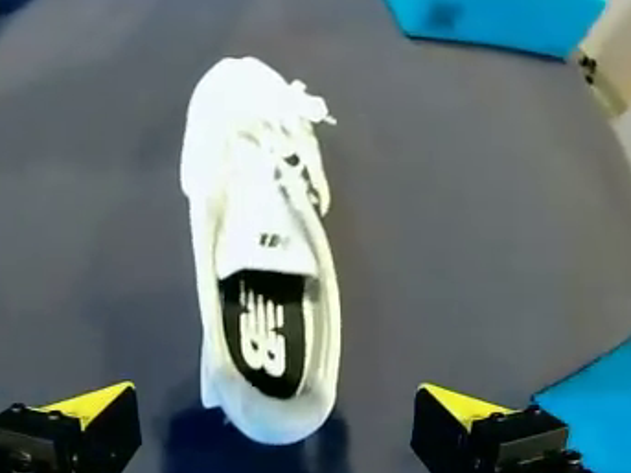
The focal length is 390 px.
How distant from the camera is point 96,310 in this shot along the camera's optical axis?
0.848 ft

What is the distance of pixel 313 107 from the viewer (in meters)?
0.270

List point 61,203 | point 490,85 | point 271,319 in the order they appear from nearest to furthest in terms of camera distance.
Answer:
point 271,319 → point 61,203 → point 490,85

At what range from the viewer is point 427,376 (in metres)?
0.284

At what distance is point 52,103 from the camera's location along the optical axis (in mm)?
312

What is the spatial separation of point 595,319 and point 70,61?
632mm

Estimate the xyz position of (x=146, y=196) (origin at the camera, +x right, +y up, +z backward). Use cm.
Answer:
(-13.8, 3.4, -29.6)

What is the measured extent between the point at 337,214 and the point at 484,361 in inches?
7.01

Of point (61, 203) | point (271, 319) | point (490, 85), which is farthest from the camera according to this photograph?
point (490, 85)

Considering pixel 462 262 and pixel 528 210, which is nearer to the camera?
pixel 462 262

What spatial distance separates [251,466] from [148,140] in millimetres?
281

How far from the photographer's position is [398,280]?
1.007 feet

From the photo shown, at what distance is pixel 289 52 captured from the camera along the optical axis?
1.224ft

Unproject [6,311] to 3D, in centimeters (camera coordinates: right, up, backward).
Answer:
(-25.4, -6.1, -24.1)

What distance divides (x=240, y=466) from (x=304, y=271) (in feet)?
0.518

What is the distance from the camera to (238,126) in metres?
0.242

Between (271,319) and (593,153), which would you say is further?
(593,153)

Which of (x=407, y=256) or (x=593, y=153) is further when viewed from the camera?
(x=593, y=153)

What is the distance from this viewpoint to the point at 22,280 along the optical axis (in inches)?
9.95

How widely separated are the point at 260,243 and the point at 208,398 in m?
0.124

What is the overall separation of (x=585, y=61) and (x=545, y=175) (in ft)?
1.114

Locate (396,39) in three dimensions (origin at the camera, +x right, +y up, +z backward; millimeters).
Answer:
(99, 231, -408)

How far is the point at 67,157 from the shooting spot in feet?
0.970
